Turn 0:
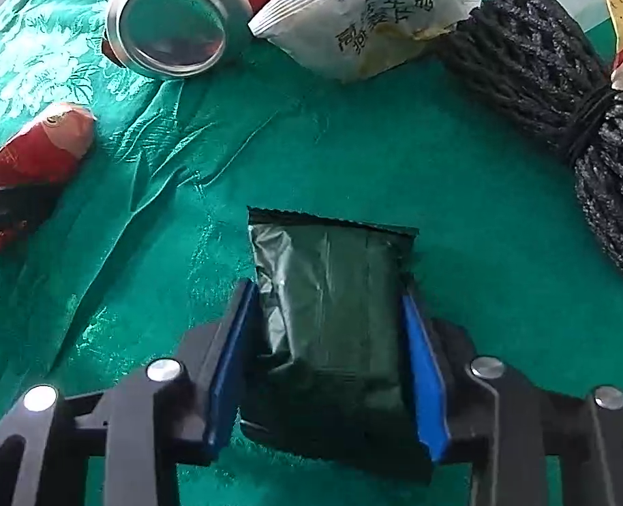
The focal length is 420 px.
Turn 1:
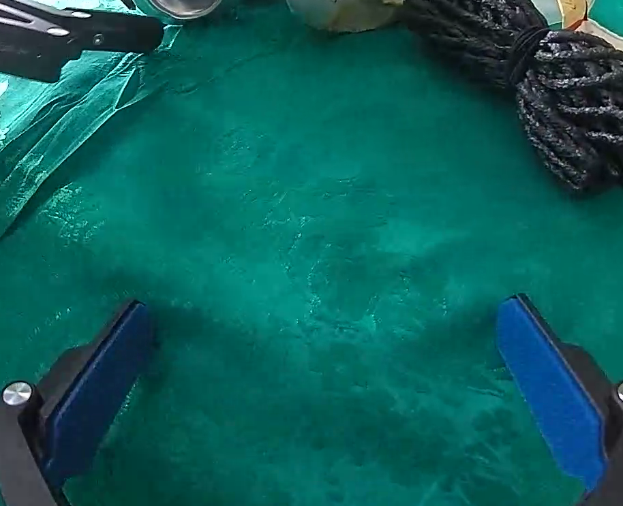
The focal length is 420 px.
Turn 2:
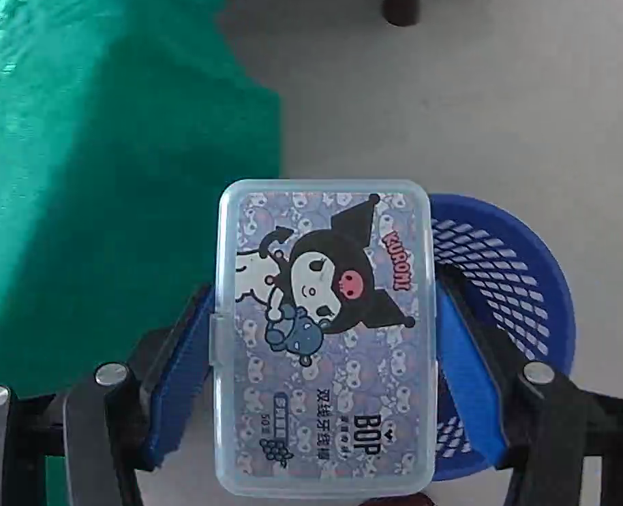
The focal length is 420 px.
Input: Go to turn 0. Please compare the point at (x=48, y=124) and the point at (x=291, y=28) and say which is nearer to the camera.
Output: The point at (x=291, y=28) is nearer.
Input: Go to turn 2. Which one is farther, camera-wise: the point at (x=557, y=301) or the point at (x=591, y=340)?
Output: The point at (x=591, y=340) is deeper.
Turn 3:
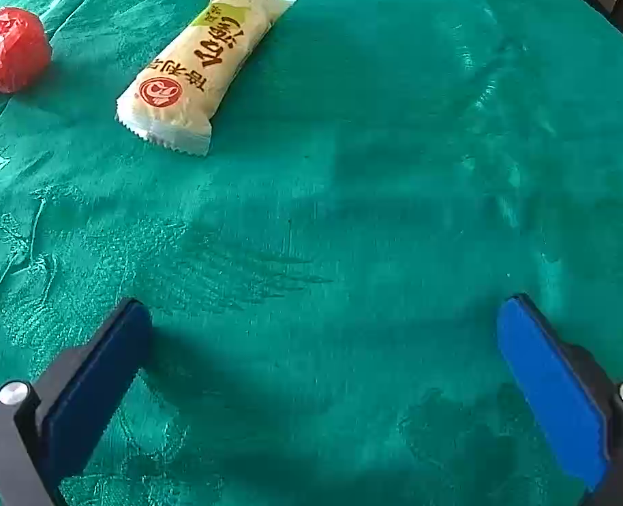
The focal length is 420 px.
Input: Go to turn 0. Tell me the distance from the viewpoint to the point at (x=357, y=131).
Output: Around 15.2 cm.
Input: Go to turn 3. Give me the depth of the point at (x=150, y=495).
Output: The camera is 9.2 cm from the point at (x=150, y=495).
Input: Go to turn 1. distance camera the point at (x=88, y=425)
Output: It's 7.7 cm away.
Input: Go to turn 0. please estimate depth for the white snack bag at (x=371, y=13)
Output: Approximately 12.5 cm.
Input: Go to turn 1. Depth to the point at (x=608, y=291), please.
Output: Roughly 11.2 cm.
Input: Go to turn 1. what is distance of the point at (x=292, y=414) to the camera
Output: 10.3 cm from the camera.
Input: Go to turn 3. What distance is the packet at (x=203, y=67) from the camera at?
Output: The depth is 13.7 cm.
